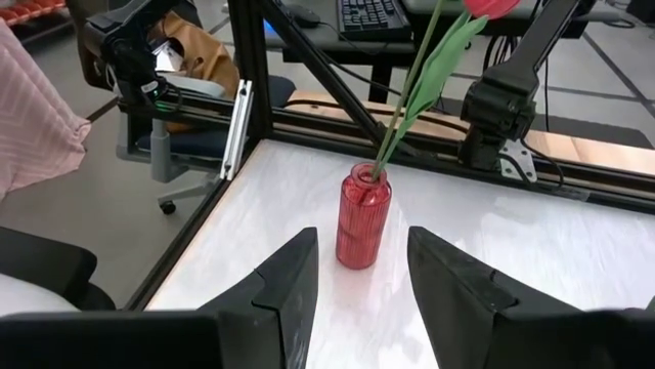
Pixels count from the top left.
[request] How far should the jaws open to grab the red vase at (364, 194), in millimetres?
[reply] Approximately 49 millimeters
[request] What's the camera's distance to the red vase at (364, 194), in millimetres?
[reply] Approximately 328 millimeters
